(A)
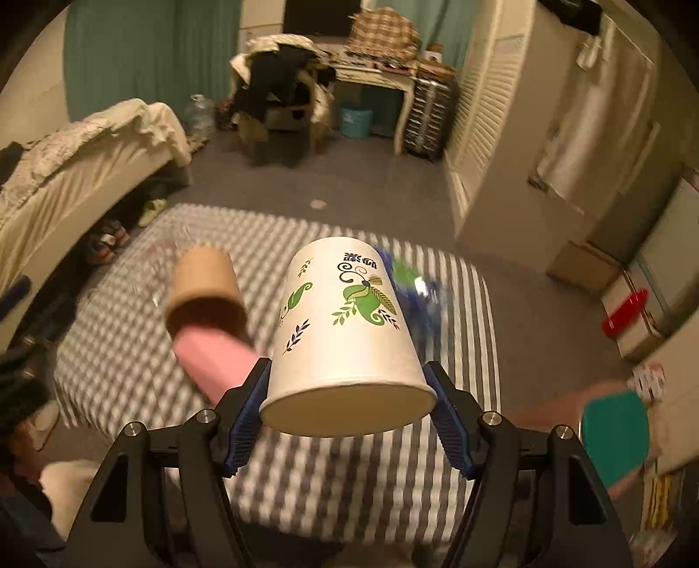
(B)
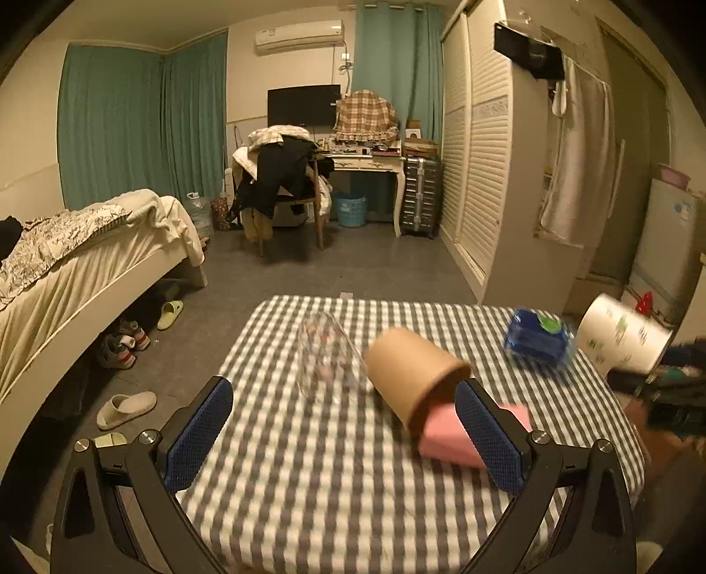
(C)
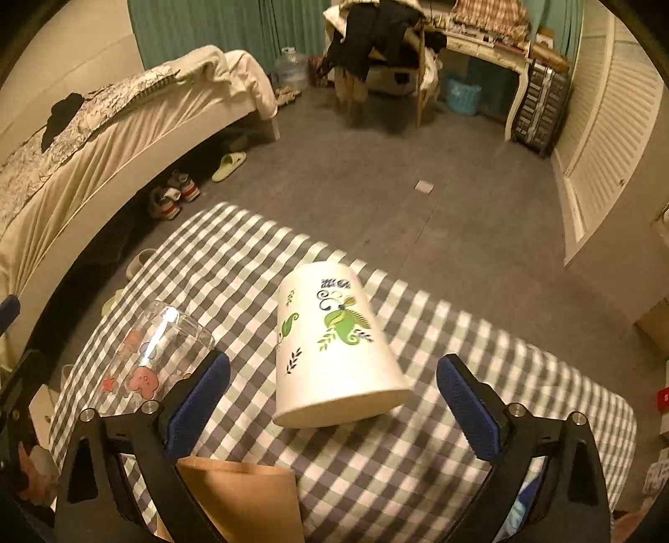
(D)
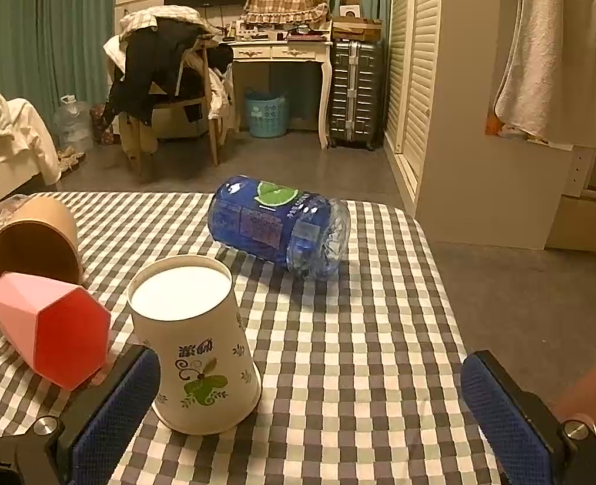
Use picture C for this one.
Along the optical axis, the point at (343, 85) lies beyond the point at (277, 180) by 0.211 metres.
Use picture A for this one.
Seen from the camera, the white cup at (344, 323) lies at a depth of 0.090 metres.
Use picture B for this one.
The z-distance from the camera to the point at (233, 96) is 2.174 metres.
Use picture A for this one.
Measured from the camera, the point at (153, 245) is 0.358 metres away.
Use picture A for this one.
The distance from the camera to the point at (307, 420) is 0.088 metres.
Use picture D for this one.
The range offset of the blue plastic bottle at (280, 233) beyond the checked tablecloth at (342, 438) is 0.097 metres.
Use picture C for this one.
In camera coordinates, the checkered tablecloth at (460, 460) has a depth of 0.124 metres.
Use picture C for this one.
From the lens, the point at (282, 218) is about 0.979 metres away.
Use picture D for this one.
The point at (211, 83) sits 1.788 metres from the camera.
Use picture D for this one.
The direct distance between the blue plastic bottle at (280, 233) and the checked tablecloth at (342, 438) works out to 0.155 metres.
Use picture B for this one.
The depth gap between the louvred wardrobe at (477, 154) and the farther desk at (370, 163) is 0.593 metres.
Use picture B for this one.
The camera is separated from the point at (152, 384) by 0.886 metres.
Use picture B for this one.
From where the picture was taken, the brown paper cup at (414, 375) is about 0.228 metres away.
